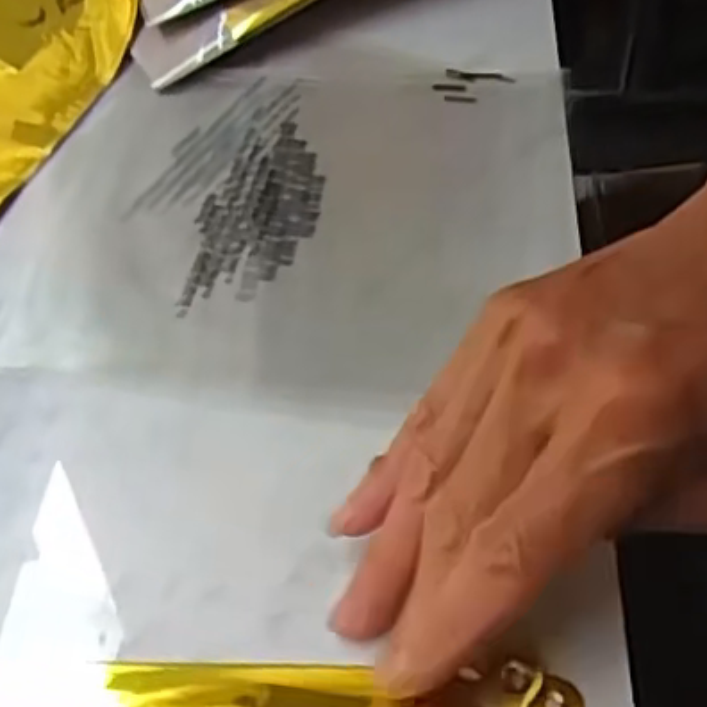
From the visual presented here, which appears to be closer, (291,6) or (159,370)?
(159,370)

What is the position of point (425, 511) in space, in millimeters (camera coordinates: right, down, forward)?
(19, 42, 280)

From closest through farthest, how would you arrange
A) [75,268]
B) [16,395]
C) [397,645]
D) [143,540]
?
[397,645], [143,540], [16,395], [75,268]

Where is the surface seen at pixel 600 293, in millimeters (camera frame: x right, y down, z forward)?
(61, -15, 261)

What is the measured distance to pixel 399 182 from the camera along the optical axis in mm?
447

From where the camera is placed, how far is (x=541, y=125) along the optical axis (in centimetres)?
47.2

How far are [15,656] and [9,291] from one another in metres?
0.161

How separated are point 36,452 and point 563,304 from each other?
0.617 feet

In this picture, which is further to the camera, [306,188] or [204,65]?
[204,65]

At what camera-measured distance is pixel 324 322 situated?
394mm

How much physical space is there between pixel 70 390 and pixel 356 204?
5.73 inches

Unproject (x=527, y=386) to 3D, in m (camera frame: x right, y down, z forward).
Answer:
(0.042, 0.008, 0.254)

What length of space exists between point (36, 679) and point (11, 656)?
0.011 metres

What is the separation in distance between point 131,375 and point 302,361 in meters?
0.062

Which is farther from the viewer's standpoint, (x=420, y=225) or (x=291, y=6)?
(x=291, y=6)

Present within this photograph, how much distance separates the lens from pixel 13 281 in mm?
411

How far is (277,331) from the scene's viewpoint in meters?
0.387

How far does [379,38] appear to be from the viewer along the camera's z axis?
519 millimetres

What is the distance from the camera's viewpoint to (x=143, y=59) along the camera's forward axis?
1.667ft

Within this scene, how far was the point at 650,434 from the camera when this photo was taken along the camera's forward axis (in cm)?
23.8

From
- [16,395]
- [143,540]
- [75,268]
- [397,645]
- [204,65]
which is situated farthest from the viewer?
[204,65]

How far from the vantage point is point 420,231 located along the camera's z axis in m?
0.434
